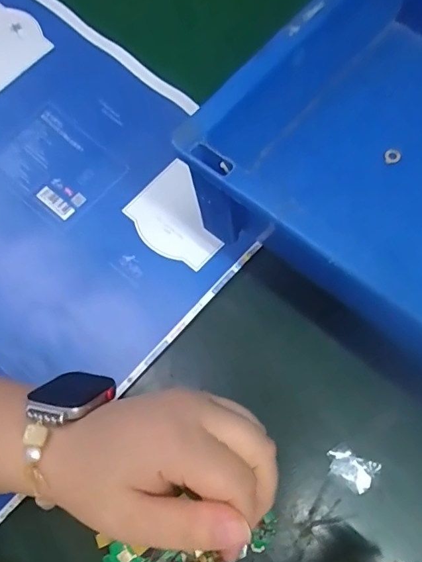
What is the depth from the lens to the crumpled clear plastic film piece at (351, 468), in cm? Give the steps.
Edges: (327, 453), (376, 477)
Actual size across the view ≈ 3.5 cm
Apparent size = √((376 - 327)² + (477 - 453)²) = 55 px
Focal length ≈ 470 px
Depth = focal length · actual size / apparent size = 470 · 3.5 / 55 = 29.9 cm
